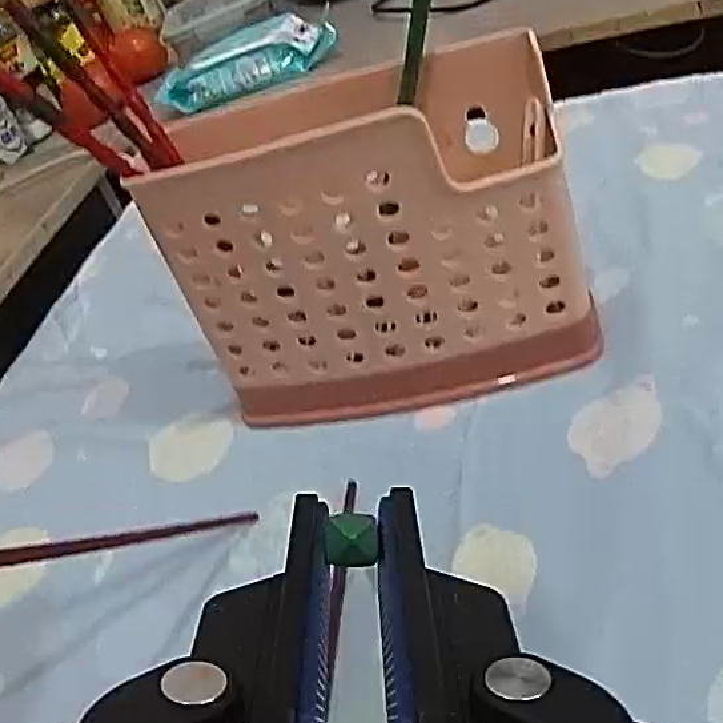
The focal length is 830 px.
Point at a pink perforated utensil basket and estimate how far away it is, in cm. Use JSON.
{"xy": [361, 254], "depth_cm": 35.0}
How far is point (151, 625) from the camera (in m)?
0.340
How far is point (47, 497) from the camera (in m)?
0.433
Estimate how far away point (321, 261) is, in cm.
35.6
